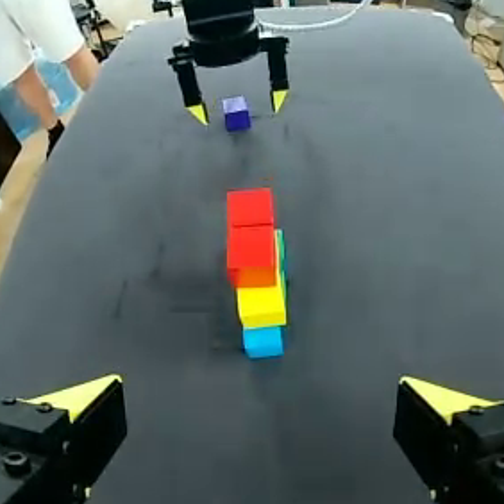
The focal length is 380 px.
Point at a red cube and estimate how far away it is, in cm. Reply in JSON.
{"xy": [251, 245], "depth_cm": 23.9}
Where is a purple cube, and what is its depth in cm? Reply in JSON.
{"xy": [235, 108], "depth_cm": 44.9}
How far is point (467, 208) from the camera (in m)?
0.375
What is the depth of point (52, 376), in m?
0.318
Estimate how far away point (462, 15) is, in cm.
176.4
